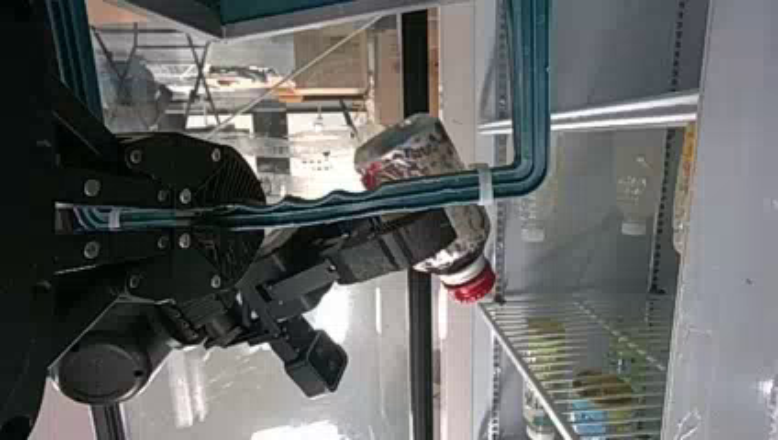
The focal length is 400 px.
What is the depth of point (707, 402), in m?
0.15
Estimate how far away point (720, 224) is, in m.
0.14
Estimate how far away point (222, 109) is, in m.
0.63
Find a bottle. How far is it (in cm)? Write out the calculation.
Location: (635, 191)
Opposite edges: (634, 148), (638, 234)
Size in pixels = √((638 - 634)² + (234 - 148)²) = 86 px
Actual size ≈ 12.3 cm
Distance from the camera = focal length × actual size / size in pixels = 400 × 12.3 / 86 = 57.2 cm
